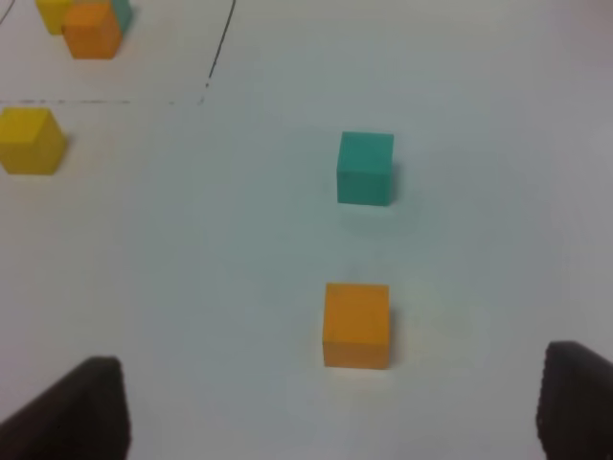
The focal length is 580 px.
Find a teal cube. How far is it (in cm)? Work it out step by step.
Pixel: (364, 168)
Opposite edges: (363, 204), (367, 132)
Size in the image = sqrt((367 - 363)**2 + (204 - 132)**2) = 72 px
Physical size ~ 5.5 cm
Distance = focal length * physical size / size in the image = 580 * 5.5 / 72 = 44.3 cm
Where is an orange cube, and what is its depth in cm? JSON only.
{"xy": [356, 325], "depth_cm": 35.4}
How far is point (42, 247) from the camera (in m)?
0.441
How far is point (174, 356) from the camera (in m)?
0.385
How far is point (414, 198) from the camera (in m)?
0.460
